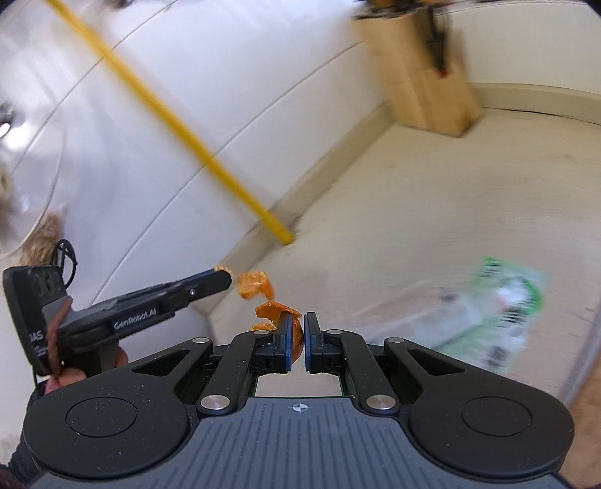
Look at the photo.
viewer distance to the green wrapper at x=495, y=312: 7.2 inches
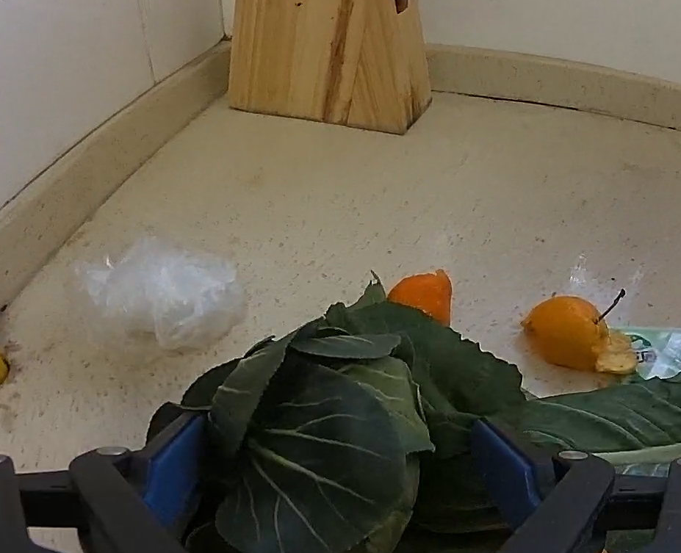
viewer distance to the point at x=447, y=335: 8.8 inches
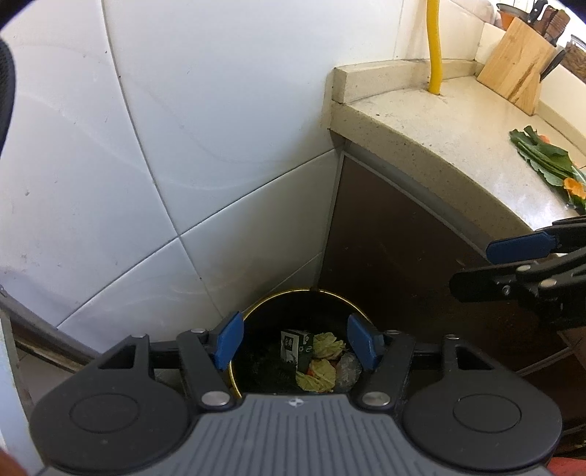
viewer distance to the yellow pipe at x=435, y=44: 10.4 inches
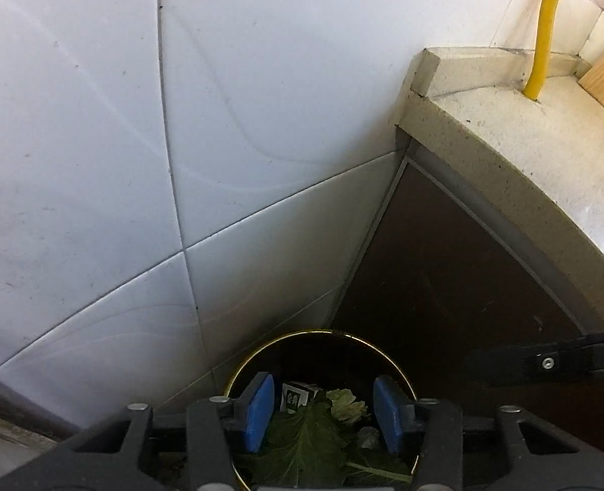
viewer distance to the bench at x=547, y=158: 10.6 inches
